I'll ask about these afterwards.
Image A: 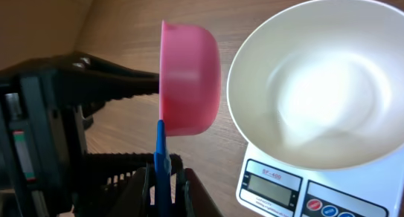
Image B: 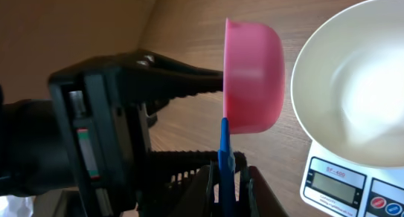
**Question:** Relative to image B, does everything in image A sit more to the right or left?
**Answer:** left

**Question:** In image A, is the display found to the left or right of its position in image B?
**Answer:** left

